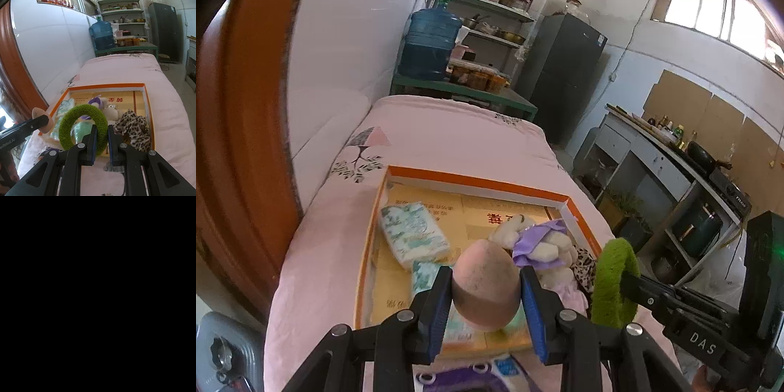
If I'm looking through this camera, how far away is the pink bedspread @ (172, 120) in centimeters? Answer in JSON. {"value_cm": 18.3}
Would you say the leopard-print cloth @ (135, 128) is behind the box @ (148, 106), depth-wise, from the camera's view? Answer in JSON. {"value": false}
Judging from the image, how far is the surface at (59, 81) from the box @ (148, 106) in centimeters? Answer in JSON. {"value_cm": 45.5}
